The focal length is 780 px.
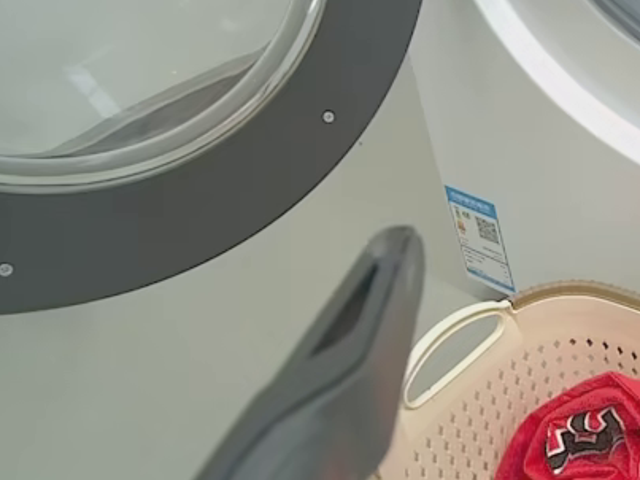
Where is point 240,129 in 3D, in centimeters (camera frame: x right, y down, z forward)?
(-4.6, -6.8, 51.3)

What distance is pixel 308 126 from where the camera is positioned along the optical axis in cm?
53.6

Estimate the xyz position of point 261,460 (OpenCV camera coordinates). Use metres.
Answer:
(-0.005, 0.021, 0.078)

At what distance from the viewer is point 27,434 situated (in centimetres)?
85.8

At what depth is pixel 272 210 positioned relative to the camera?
54.9 centimetres

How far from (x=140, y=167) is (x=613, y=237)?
0.34 m

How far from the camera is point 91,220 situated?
19.75 inches

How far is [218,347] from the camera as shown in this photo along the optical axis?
88.9cm

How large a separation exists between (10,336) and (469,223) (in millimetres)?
571

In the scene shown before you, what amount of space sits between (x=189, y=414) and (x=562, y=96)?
18.96 inches

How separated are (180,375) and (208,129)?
1.399 feet

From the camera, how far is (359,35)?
0.53 m

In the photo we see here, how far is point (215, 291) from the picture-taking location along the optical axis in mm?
973

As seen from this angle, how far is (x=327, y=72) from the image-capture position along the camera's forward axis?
20.70 inches

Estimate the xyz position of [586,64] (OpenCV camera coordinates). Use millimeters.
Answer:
(185, -126, 529)

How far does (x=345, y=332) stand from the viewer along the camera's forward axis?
9.5cm

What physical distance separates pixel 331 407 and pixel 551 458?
19.98 inches
